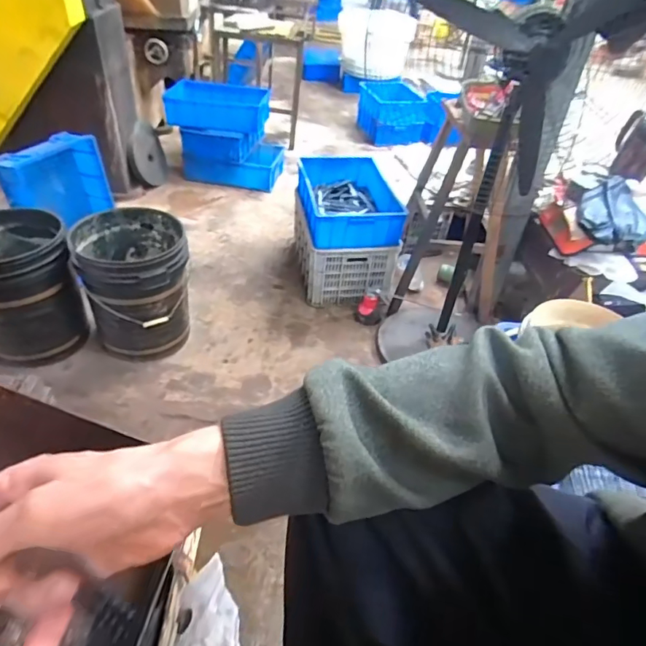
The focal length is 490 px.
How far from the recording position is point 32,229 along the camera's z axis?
5.744ft

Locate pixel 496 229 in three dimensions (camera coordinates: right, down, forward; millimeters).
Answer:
(649, -351, 1826)

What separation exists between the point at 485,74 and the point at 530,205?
49.6 centimetres

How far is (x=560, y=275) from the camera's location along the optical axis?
160.4 cm

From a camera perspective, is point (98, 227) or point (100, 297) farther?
point (98, 227)

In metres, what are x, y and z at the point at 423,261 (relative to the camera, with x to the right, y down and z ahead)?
(0.449, -0.274, 2.163)

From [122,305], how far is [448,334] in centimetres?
118.7

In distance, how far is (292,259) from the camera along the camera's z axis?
2.443 metres

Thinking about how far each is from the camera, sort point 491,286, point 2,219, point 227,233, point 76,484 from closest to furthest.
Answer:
point 76,484 → point 2,219 → point 491,286 → point 227,233

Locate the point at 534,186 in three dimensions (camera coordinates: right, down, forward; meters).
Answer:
(0.751, -0.487, 1.733)

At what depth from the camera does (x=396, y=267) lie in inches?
80.22

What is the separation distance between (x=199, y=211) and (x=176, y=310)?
3.373 feet

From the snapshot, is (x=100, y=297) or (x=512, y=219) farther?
(x=512, y=219)

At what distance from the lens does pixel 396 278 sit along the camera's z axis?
208.3 centimetres

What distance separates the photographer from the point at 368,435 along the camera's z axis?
0.303 metres

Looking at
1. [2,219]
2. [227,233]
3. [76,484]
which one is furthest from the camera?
[227,233]

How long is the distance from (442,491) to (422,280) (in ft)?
6.278

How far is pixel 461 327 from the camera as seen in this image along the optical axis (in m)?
2.010

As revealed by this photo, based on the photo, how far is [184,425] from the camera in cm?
152.6

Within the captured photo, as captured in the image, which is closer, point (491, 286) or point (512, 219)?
point (512, 219)

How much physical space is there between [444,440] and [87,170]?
2176 mm

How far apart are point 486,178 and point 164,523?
5.208 feet

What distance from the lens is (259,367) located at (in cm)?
179.6
